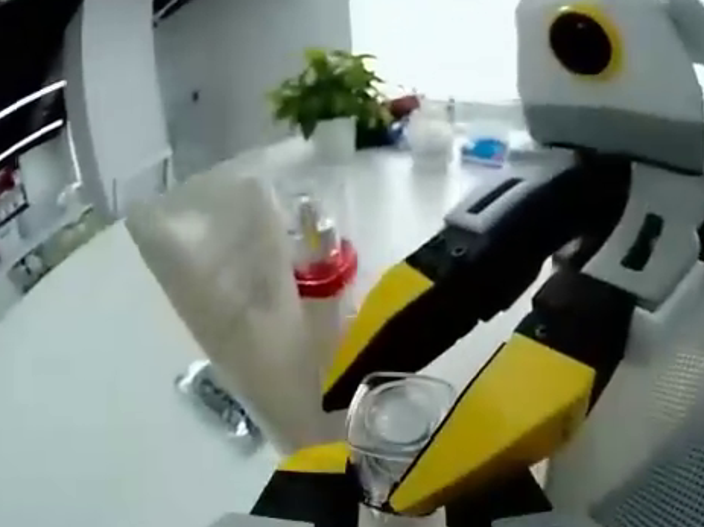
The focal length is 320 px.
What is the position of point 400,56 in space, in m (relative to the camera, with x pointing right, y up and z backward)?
(0.276, 1.400, -1.831)

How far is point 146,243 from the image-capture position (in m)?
0.071

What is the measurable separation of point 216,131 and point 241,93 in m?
0.448

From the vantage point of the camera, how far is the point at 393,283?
97mm

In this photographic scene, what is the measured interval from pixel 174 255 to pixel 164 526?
206 mm

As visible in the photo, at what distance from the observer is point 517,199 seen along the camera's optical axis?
0.316ft

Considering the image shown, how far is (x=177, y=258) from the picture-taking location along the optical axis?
7.8 cm

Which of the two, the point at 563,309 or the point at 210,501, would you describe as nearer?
the point at 563,309

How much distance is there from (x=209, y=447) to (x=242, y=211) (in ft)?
0.637

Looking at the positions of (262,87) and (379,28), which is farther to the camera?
(262,87)

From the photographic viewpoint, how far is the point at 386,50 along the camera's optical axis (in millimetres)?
1837

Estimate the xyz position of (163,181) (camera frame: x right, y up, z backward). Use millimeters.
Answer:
(-824, 376, -1204)

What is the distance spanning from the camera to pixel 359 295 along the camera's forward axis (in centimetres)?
33.7

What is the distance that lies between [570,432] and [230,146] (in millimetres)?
3074

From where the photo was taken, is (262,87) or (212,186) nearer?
(212,186)

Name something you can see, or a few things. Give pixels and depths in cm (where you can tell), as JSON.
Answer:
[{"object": "clear faceted cap", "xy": [396, 427]}, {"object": "white table", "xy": [69, 445]}, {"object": "red-based bottle", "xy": [317, 255], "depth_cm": 14.1}, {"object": "potted plant", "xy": [327, 88], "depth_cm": 82.6}]

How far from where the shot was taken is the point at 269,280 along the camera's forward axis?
111 mm

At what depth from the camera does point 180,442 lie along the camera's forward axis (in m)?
0.201
